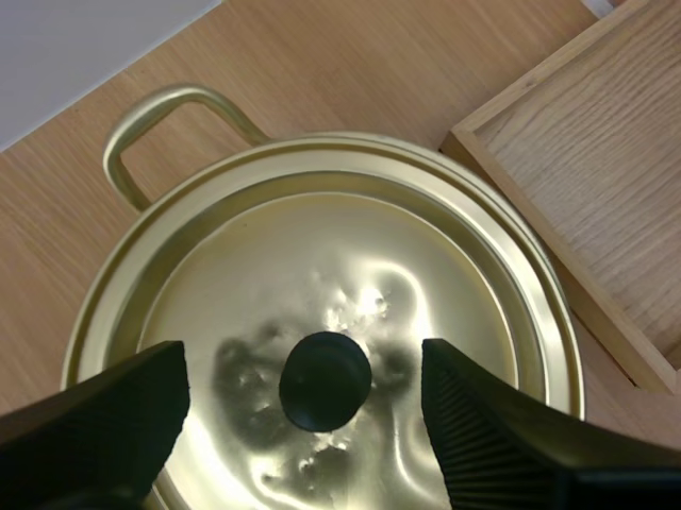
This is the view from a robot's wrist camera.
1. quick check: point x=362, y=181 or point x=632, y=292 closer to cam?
Point x=362, y=181.
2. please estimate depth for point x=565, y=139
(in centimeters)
Roughly 21.6 cm.
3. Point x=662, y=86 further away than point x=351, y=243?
Yes.
